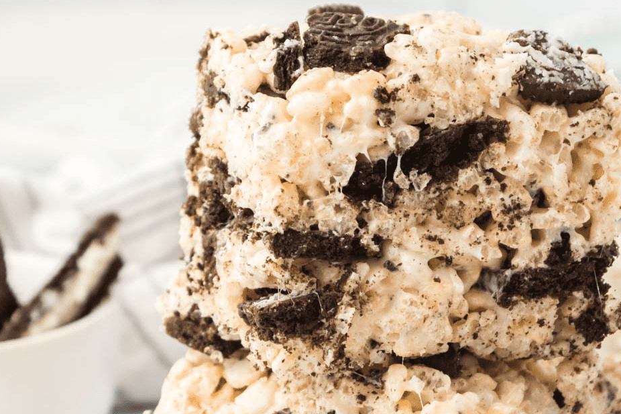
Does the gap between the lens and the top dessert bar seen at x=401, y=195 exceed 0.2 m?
Yes
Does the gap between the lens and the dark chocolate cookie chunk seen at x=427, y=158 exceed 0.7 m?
No
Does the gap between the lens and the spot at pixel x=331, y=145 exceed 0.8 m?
No
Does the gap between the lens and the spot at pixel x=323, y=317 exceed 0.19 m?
Yes
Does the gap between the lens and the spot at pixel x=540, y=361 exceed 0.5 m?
No
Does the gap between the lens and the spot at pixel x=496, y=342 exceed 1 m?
No
